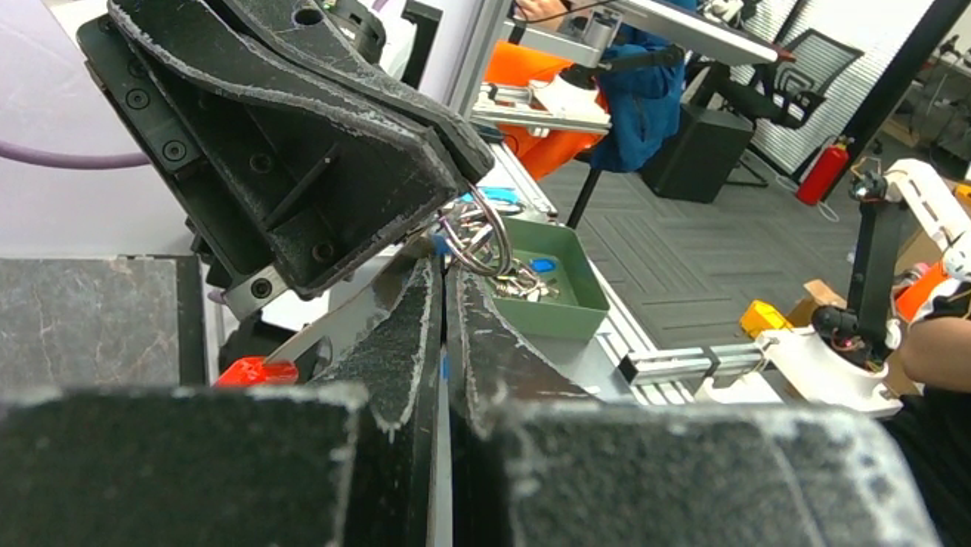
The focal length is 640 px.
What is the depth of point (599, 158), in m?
1.73
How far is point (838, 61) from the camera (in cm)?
355.9
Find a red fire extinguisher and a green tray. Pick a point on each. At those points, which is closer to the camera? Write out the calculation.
Red fire extinguisher: pixel (832, 161), depth ~ 368.5 cm
Green tray: pixel (566, 317), depth ~ 83.1 cm
Comparison: 83.1 < 368.5
Answer: green tray
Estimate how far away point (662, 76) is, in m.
1.52
